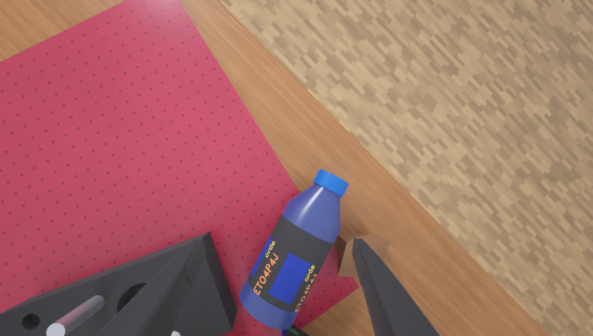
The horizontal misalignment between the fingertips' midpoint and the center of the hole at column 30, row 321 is 20 centimeters.
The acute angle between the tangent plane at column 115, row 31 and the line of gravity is 90°.
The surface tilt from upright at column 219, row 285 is 1°.
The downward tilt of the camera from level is 84°.
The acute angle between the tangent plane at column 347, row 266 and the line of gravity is 55°.
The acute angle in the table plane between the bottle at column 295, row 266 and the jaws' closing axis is 61°.
